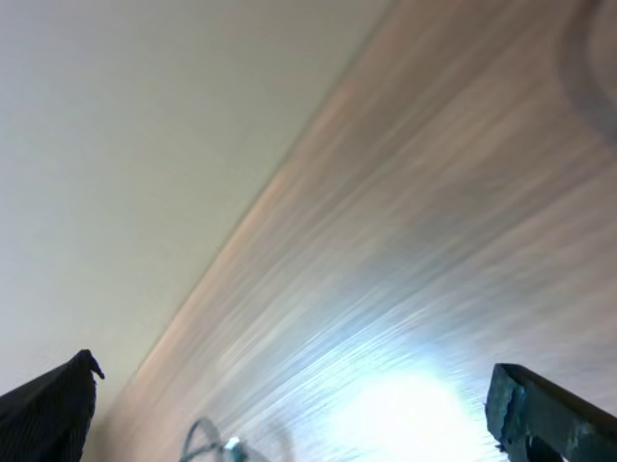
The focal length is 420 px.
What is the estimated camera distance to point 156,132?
433 mm

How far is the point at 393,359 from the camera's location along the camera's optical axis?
0.363 metres

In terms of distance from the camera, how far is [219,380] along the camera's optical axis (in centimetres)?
60.2

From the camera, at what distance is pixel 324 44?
0.418 metres

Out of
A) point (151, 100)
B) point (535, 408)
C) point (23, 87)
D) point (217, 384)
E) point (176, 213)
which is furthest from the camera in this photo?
point (217, 384)

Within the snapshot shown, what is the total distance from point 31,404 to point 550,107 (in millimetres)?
316

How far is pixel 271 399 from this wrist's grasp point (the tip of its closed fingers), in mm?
439

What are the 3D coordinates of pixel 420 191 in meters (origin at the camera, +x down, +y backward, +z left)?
(-0.033, -0.355, -0.095)

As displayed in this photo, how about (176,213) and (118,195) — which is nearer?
(118,195)

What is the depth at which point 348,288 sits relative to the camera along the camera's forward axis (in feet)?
1.354

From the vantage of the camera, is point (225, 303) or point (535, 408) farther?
point (225, 303)

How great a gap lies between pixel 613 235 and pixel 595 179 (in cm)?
3.6

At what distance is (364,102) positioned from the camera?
417 millimetres

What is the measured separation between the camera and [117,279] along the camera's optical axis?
2.010 ft

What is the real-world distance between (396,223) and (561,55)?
0.171m

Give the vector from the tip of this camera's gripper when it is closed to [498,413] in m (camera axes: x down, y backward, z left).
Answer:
(0.007, -0.001, -0.046)

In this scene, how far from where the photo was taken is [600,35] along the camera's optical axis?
259 mm

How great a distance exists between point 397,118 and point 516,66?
0.107 m

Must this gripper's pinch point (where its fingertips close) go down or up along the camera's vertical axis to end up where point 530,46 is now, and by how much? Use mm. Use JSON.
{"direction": "up", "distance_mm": 163}

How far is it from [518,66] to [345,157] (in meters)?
0.180

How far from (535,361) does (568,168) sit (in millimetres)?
126

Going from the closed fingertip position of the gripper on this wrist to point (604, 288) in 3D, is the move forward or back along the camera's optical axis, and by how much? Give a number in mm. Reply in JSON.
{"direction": "forward", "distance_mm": 153}

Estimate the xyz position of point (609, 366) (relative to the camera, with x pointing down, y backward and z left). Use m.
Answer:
(0.078, -0.243, -0.174)

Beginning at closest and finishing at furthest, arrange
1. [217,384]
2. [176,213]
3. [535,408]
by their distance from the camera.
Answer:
[535,408]
[176,213]
[217,384]

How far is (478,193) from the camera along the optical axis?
0.315 metres

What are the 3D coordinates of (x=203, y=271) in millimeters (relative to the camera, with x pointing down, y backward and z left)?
(66, -671, 170)

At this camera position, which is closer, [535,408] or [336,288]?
[535,408]
